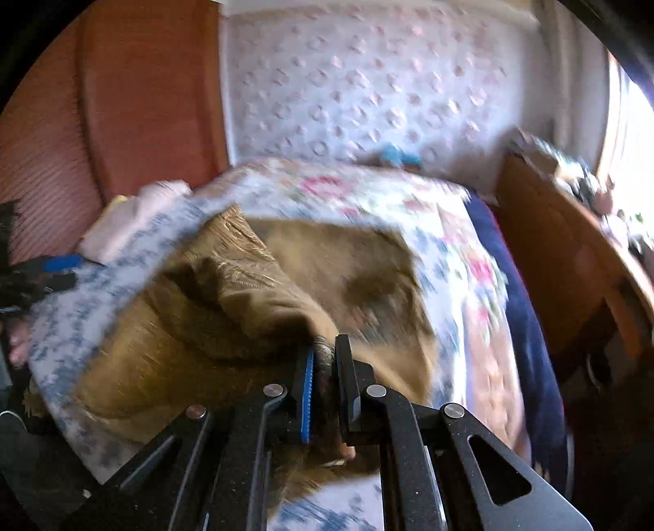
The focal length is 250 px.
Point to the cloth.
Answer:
[253,311]

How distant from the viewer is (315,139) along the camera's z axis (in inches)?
74.01

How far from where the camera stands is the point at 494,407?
451mm

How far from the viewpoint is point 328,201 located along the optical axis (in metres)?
1.126

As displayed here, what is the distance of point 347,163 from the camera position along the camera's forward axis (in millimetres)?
1972

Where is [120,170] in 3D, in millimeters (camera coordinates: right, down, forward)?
(-785, -429, 673)

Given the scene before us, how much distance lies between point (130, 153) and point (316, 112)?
1.509 meters

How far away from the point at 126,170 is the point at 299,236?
90.7cm

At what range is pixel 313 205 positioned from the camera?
109.3 cm

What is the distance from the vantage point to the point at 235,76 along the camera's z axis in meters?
1.556

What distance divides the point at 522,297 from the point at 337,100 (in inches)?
72.26

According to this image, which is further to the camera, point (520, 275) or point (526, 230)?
point (526, 230)

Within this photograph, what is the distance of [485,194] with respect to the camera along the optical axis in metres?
1.788

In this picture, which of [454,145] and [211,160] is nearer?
[211,160]

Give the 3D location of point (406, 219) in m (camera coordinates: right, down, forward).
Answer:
(0.355, -0.264, 1.022)

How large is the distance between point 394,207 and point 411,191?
0.240 metres

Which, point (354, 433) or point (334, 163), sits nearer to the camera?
point (354, 433)

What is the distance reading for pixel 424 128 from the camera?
63.36 inches
